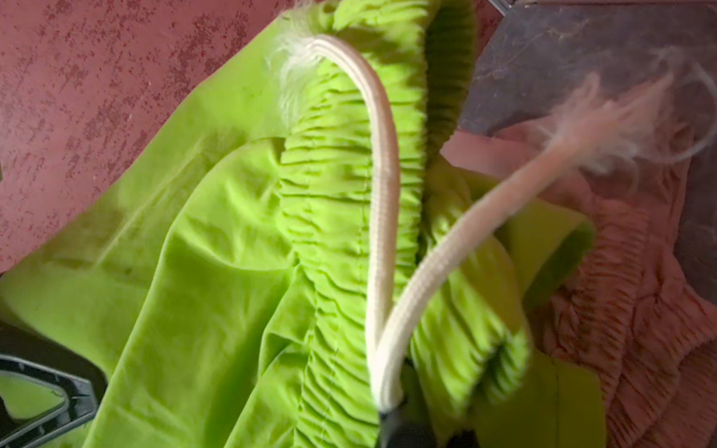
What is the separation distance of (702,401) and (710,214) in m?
0.100

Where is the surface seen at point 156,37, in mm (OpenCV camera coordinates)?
(-229, -204, 491)

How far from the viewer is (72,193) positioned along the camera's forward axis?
21.59 inches

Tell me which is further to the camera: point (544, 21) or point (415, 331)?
point (544, 21)

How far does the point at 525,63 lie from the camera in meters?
0.419

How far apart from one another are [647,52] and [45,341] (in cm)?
41.0

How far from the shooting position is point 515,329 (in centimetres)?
7.9

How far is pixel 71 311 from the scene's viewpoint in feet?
0.645

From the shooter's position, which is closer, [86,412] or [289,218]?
[289,218]

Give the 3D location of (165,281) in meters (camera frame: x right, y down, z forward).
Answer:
(-0.071, 0.019, 0.169)

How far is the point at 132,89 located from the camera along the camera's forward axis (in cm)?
51.0

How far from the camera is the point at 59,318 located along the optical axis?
19.6 centimetres

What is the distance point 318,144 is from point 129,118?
1.612 feet

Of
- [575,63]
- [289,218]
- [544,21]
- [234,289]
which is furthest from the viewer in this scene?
[544,21]

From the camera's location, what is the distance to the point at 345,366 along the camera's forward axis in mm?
106

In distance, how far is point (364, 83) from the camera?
0.321 feet

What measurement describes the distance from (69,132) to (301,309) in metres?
0.504

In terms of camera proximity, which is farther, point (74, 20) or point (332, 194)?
point (74, 20)

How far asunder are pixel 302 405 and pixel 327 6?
109 millimetres

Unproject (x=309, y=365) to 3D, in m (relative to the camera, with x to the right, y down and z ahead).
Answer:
(-0.012, 0.035, 0.117)

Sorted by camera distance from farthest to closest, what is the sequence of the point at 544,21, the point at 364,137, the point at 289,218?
the point at 544,21 → the point at 289,218 → the point at 364,137

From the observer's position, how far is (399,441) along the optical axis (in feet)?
0.238

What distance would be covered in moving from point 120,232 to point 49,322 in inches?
1.63
